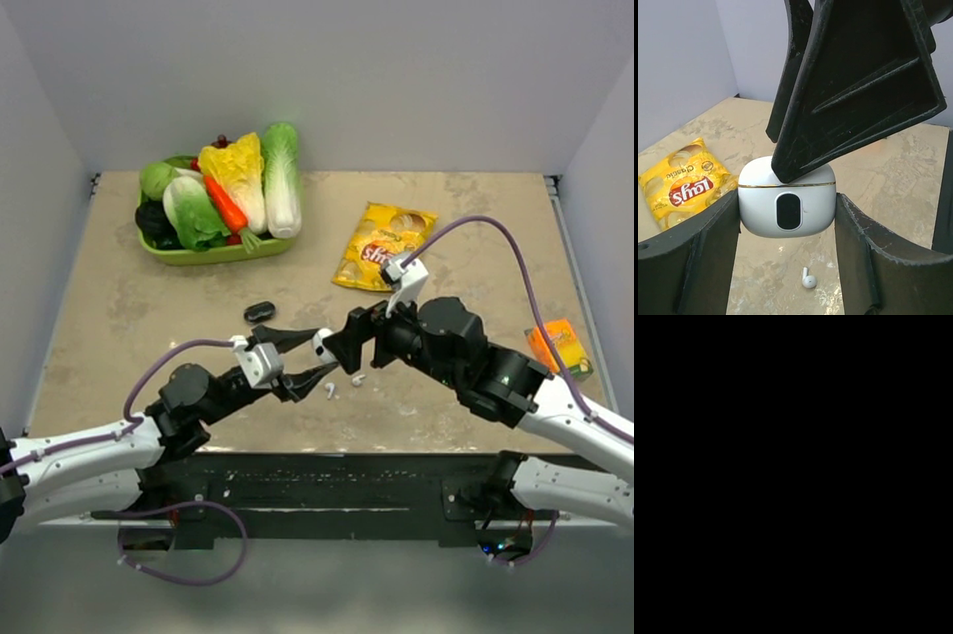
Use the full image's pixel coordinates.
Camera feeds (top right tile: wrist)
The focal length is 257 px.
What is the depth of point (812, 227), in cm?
13.2
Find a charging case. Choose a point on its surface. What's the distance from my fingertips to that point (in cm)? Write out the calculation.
Where the fingertips would meet: at (787, 202), depth ≈ 14.8 cm
Charging case: at (788, 210), depth ≈ 12.9 cm
Forward = object depth - fingertip depth = 12.9 - 14.8 = -1.9 cm
Right of the fingertips ≈ 0.1 cm
Down from the fingertips ≈ 0.1 cm
Straight-line distance = √(forward² + right² + down²) = √((-1.9)² + 0.1² + 0.1²) = 1.9 cm
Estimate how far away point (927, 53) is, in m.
0.097
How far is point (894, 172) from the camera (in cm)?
50.3
